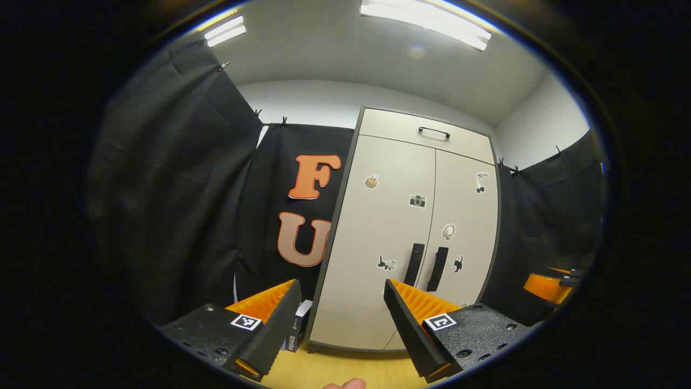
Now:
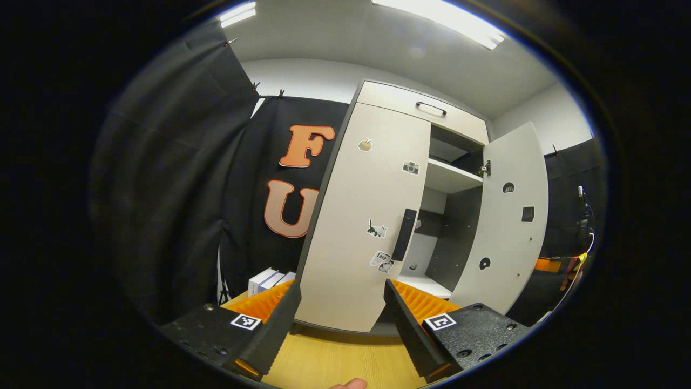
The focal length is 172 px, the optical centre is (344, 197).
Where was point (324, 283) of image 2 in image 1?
[339, 313]
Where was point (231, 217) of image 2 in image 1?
[245, 248]
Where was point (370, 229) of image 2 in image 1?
[380, 263]
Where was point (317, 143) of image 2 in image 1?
[324, 174]
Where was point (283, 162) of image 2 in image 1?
[292, 195]
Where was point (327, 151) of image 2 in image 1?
[335, 182]
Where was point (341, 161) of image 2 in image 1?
[349, 197]
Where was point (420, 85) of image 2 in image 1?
[419, 101]
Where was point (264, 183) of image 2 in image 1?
[275, 216]
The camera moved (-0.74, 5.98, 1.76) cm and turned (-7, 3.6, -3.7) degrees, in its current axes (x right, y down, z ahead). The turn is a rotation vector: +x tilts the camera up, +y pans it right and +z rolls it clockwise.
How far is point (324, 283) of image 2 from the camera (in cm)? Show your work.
Same point in image 1: (339, 313)
Lens distortion: too large to triangulate
Depth ≈ 41.7 cm
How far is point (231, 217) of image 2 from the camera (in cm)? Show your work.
Same point in image 1: (245, 248)
Lens distortion: too large to triangulate
Depth ≈ 79.3 cm
